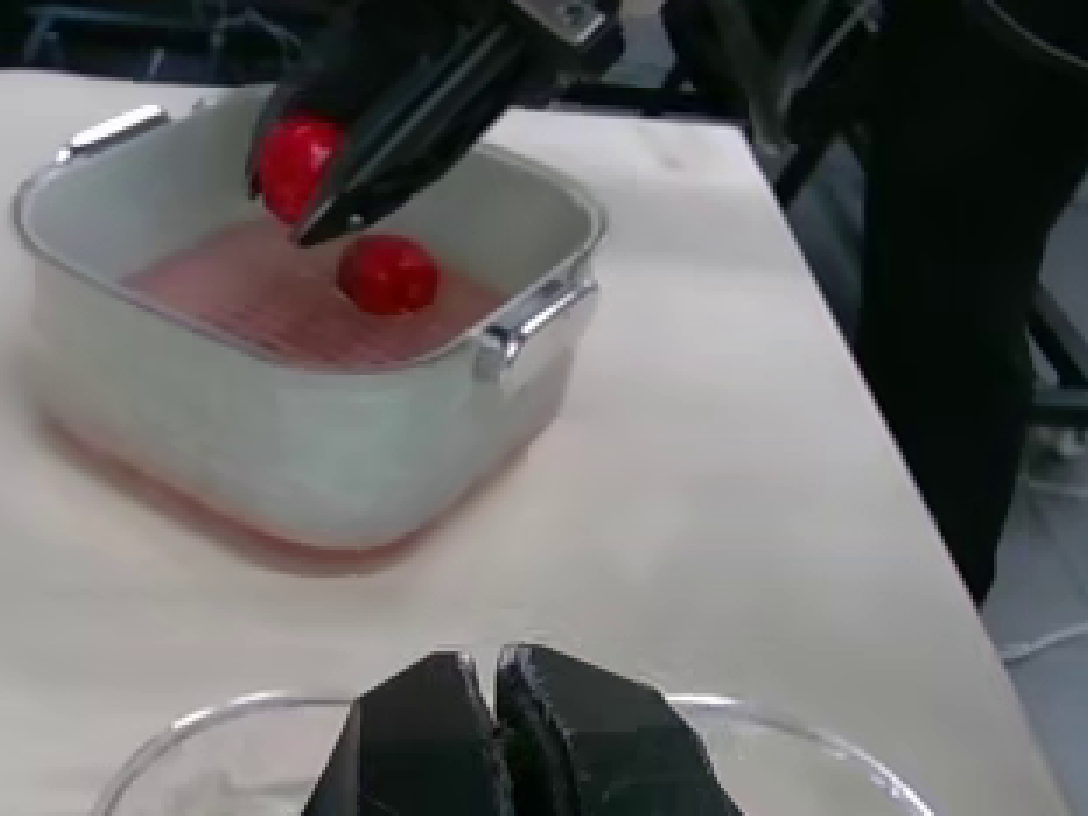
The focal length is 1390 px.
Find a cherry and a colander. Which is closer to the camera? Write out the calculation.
Cherry: at (302, 155), depth ≈ 34.9 cm
Colander: at (229, 285), depth ≈ 46.7 cm
Comparison: 34.9 < 46.7
Closer: cherry
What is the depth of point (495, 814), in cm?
7.2
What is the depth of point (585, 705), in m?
0.081
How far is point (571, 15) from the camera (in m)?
0.312
